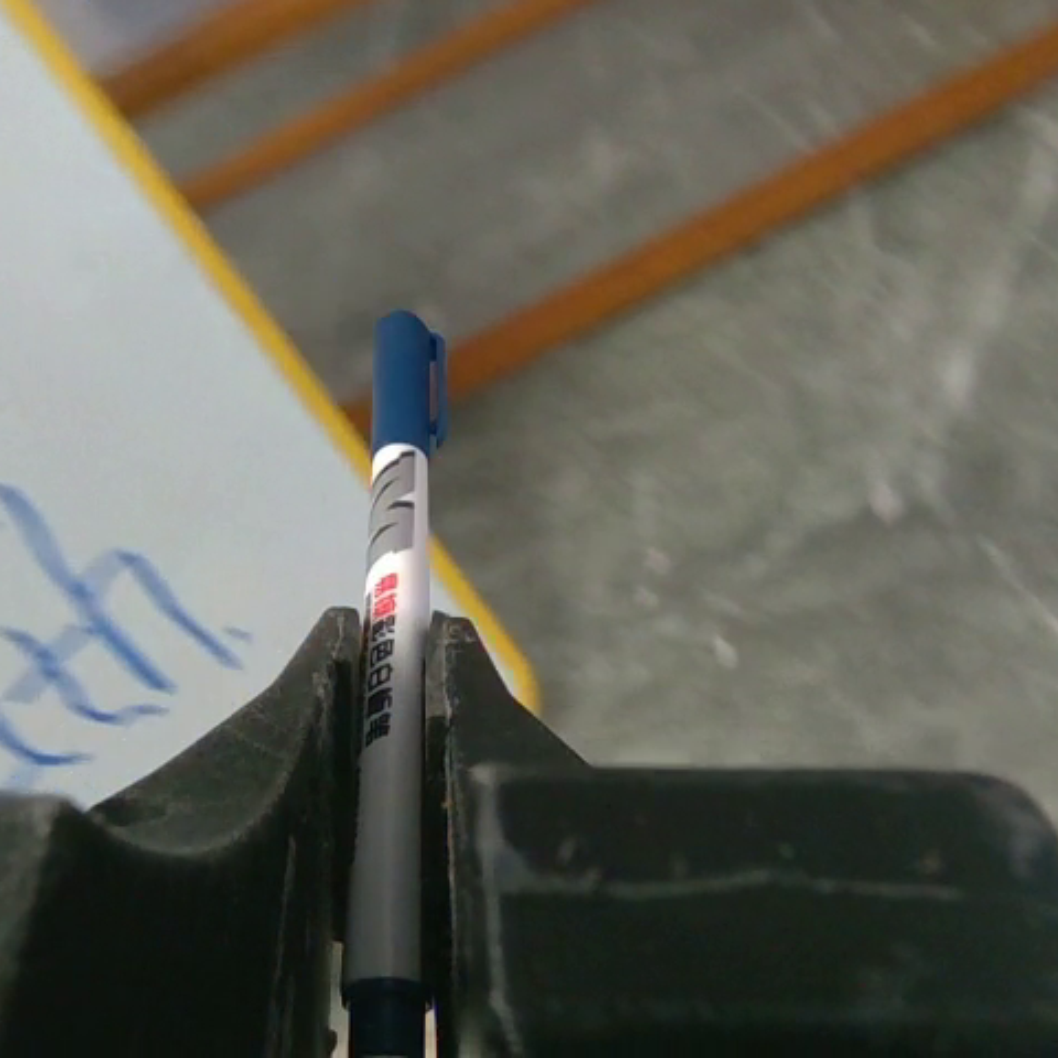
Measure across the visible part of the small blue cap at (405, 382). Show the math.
Physical size: about 1.4 cm
Edge pixels: (373, 381), (443, 384)
Size in the image = sqrt((443 - 373)^2 + (384 - 381)^2) = 70 px
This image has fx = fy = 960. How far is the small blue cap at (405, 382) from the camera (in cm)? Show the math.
Depth = focal length * physical size / size in the image = 960 * 1.4 / 70 = 19.2 cm
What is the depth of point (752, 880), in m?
0.033
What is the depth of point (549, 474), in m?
0.361
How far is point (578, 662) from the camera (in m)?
0.326
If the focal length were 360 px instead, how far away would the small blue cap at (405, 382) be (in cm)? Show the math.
Depth = focal length * physical size / size in the image = 360 * 1.4 / 70 = 7.2 cm
